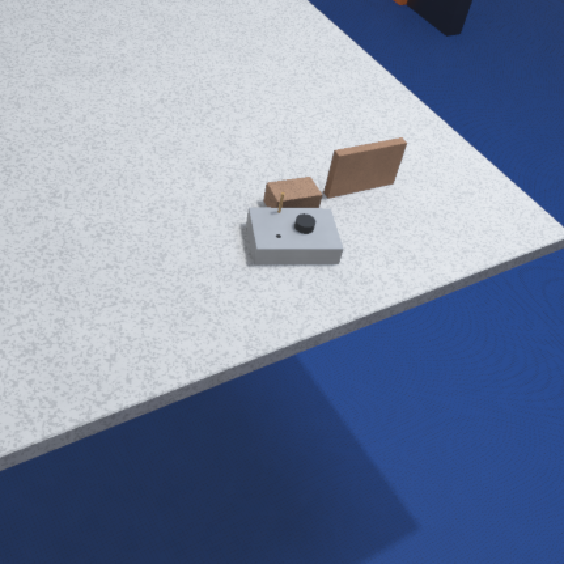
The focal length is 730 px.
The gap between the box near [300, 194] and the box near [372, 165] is 3 cm.
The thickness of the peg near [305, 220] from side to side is 3 cm.
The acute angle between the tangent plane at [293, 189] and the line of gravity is 90 deg.
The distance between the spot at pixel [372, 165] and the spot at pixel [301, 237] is 20 cm.
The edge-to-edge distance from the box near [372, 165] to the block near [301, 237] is 6 cm.
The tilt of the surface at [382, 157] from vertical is 0 deg.
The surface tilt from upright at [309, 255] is 1 deg.
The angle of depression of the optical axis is 46 deg.
